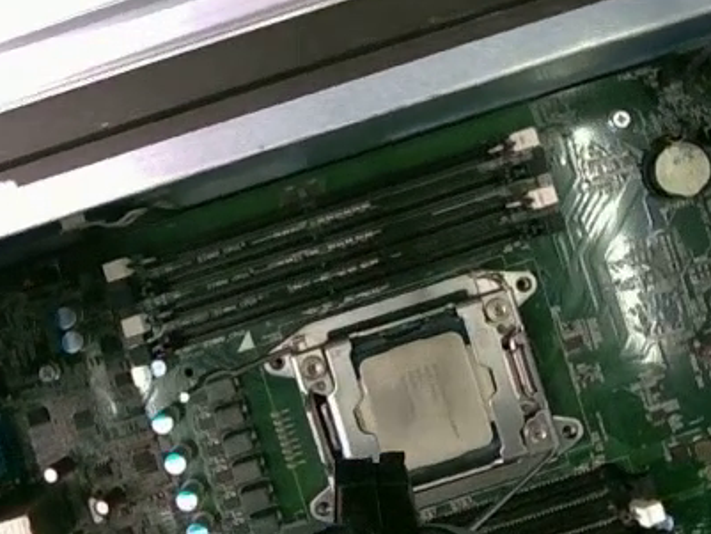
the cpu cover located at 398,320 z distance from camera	0.256 meters
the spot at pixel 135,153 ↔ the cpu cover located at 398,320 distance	0.161 meters
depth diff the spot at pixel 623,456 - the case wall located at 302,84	0.158 meters
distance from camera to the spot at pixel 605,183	0.258 meters
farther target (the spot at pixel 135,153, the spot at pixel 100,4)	the spot at pixel 100,4
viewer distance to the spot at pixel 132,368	0.256 meters
